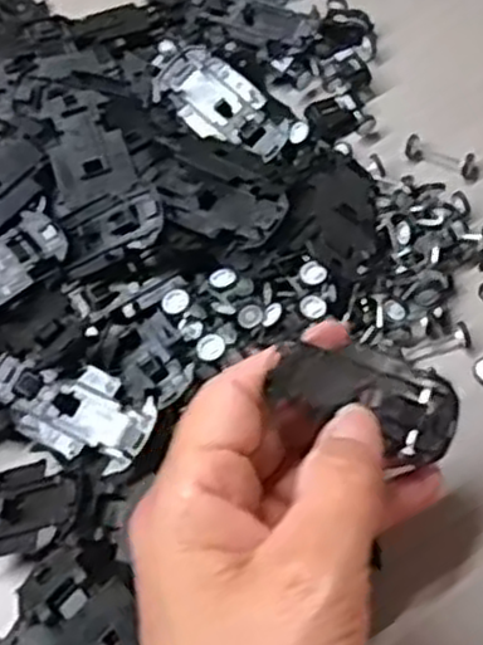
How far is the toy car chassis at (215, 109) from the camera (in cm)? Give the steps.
Edges: (155, 56), (280, 153)
Actual span ≈ 6.9 cm
Span in pixels = √((280 − 155)² + (153 − 56)²) = 158 px
Focal length ≈ 880 px
Depth = focal length × actual span / span in pixels = 880 × 6.9 / 158 = 38.4 cm
